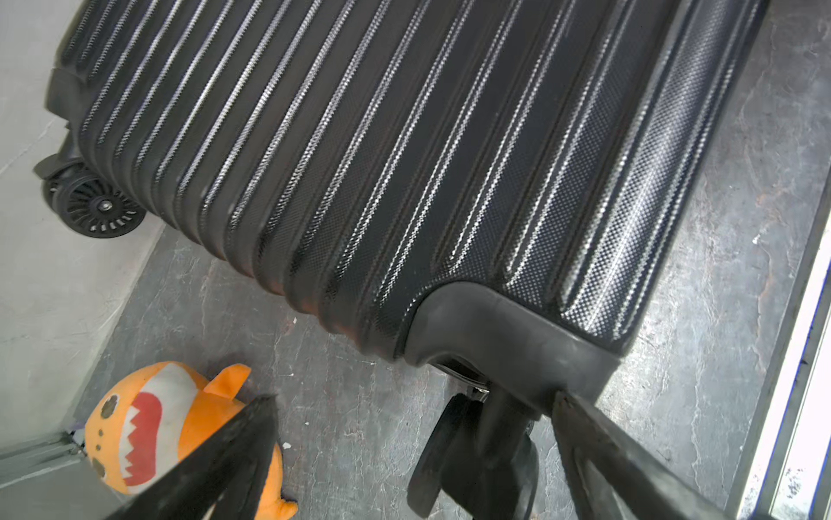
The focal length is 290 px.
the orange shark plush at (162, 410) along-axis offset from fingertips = 13.1 centimetres
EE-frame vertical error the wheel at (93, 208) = 1.3 centimetres up
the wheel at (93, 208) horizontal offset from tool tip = 25.4 centimetres to the left
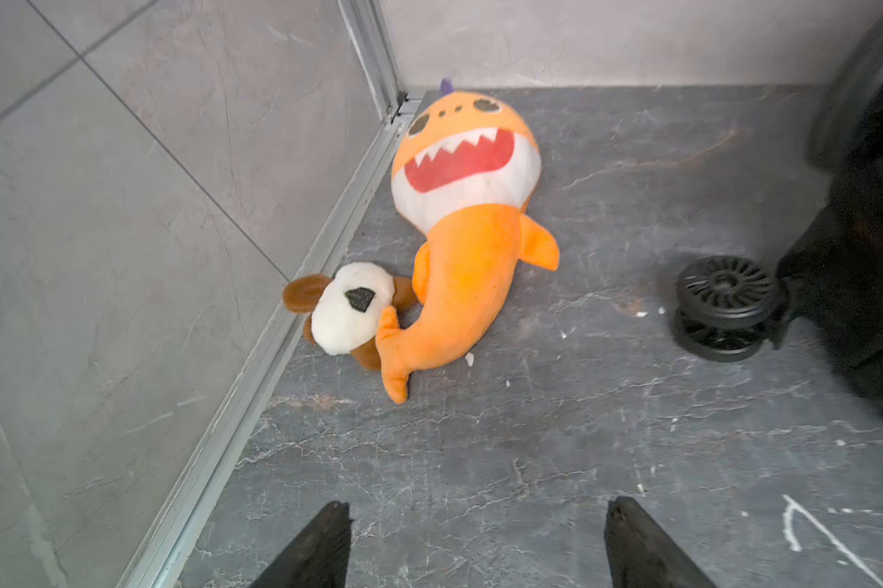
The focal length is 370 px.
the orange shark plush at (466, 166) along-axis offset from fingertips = 20.6 centimetres
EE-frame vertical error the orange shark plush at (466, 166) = 6.1 centimetres up
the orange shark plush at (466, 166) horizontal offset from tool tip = 0.8 centimetres to the left
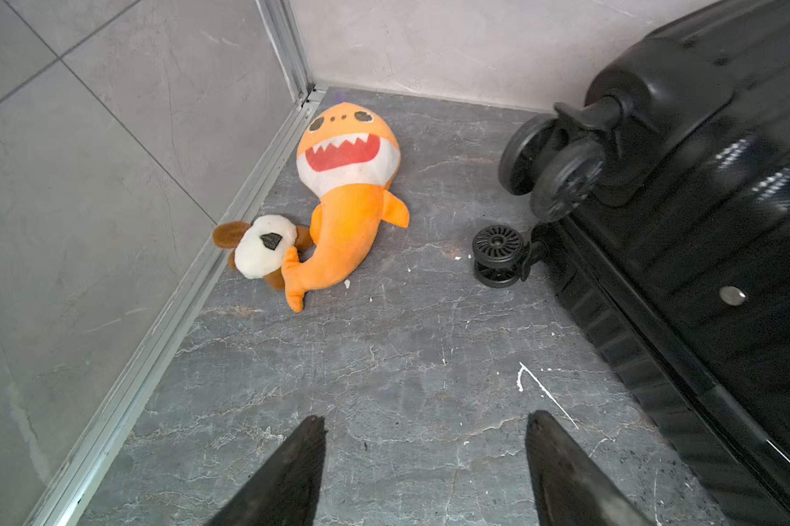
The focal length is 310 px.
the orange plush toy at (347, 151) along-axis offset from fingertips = 27.6 centimetres
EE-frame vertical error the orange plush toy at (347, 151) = 4.2 centimetres up
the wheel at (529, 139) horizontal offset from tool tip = 6.1 centimetres to the right
